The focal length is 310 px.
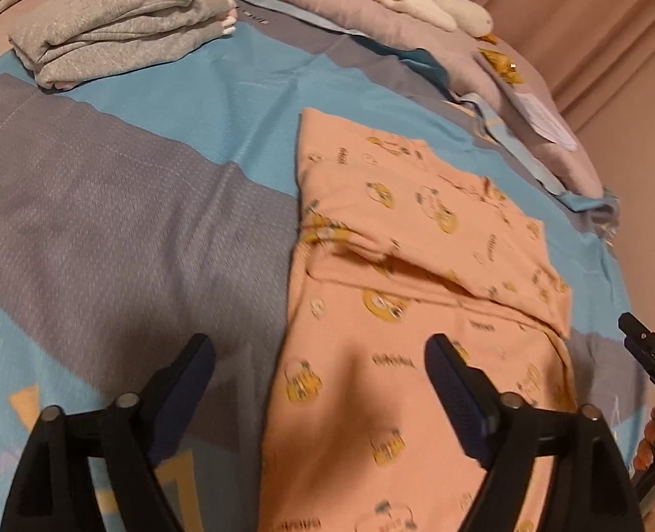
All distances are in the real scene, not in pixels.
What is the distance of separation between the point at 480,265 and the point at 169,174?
0.27 meters

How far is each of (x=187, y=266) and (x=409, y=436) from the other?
166mm

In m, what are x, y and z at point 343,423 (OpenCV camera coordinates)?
(0.009, 0.086, 0.152)

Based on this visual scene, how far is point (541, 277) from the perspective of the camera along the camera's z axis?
0.992 ft

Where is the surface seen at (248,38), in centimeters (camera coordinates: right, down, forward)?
(-9.6, -27.8, 29.0)

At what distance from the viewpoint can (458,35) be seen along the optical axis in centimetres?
54.9

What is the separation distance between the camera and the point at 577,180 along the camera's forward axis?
20.27 inches

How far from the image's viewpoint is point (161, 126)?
0.19 meters

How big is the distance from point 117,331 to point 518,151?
0.63 meters

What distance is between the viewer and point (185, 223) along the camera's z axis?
0.17 metres

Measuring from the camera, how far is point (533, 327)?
0.876 feet

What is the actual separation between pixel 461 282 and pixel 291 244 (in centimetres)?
13.2

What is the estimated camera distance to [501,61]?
1.858 ft

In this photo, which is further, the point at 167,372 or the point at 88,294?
the point at 88,294

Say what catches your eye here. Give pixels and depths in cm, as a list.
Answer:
- folded peach garment (421, 278): 22.2 cm
- bedsheet (98, 229): 14.2 cm

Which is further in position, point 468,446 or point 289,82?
point 289,82

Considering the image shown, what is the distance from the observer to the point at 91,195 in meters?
0.15

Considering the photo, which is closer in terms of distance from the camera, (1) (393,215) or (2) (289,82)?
(1) (393,215)
